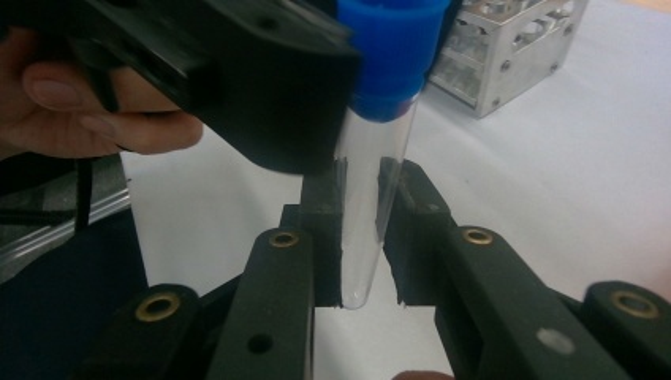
In the depth comparison of point (x=556, y=231) and point (x=535, y=108), the closer one is point (x=556, y=231).
The vector from point (x=617, y=193) to point (x=564, y=263) has a length of 65 millimeters.
Point (x=412, y=198) is at a depth of 79 millimeters.
Measured point to point, point (x=535, y=108) and point (x=556, y=231) are 114 millimeters apart.
Between point (x=564, y=263) and point (x=598, y=182), the greater distance from the camera belongs to point (x=598, y=182).
